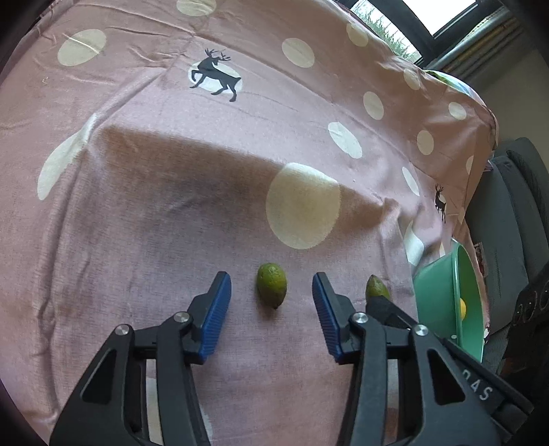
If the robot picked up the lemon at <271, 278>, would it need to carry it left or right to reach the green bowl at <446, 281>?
Right
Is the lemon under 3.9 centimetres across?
Yes
